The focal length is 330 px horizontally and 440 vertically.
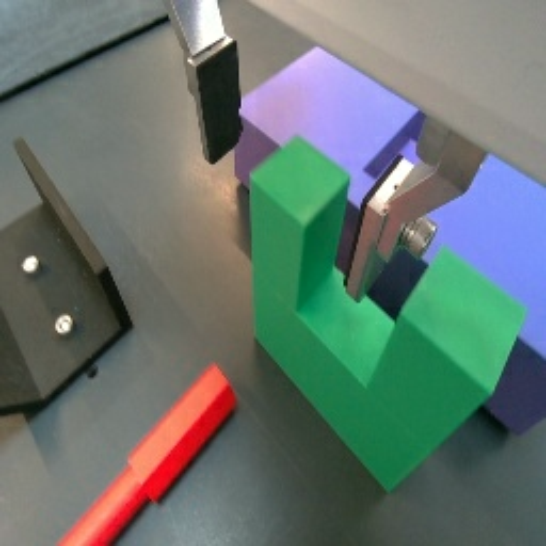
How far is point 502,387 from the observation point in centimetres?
17.2

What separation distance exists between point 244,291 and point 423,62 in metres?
0.175

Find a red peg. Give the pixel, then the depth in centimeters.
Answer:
(150, 459), 15.9 centimeters

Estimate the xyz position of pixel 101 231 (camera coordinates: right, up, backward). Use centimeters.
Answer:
(-12.7, 2.4, -25.3)

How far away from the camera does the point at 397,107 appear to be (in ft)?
0.787

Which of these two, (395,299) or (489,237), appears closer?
(489,237)

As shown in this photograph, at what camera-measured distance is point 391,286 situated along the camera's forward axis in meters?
0.202

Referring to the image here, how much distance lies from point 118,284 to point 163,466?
10.9 cm

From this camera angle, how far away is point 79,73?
0.358 m

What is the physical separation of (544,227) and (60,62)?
44.2 centimetres

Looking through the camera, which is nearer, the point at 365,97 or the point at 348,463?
the point at 348,463

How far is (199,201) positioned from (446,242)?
179mm

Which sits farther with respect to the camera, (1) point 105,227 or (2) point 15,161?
(2) point 15,161

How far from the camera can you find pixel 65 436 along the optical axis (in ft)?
0.600

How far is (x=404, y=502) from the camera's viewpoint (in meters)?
0.170

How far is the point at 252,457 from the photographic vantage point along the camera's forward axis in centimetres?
17.9

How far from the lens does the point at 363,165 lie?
0.686 ft

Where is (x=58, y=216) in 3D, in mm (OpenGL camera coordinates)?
(-123, 25, -195)
